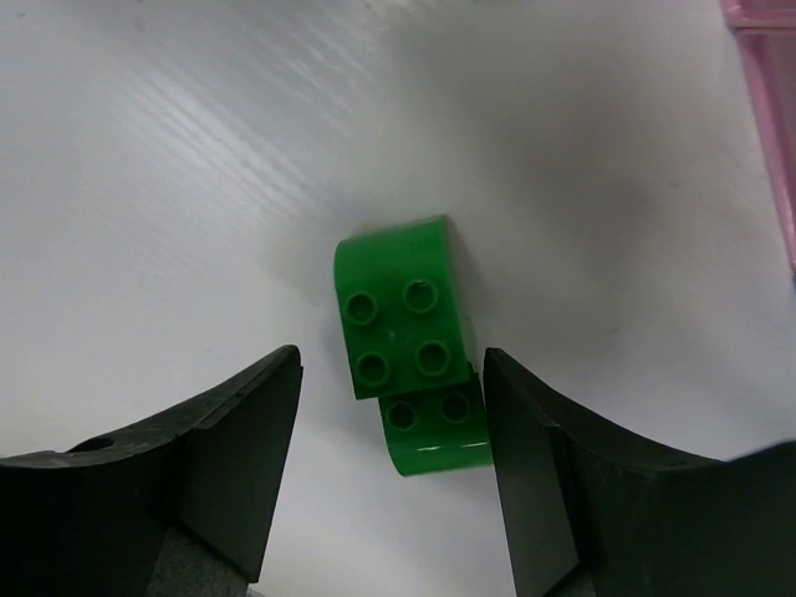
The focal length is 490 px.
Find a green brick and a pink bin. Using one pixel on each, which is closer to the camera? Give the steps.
Green brick: at (402, 317), depth ≈ 12.8 cm
Pink bin: at (764, 24), depth ≈ 10.7 cm
Compare the depths: 10.7 < 12.8
Closer: pink bin
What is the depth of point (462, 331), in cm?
12.9
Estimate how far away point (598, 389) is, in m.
0.17
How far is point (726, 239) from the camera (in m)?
0.14
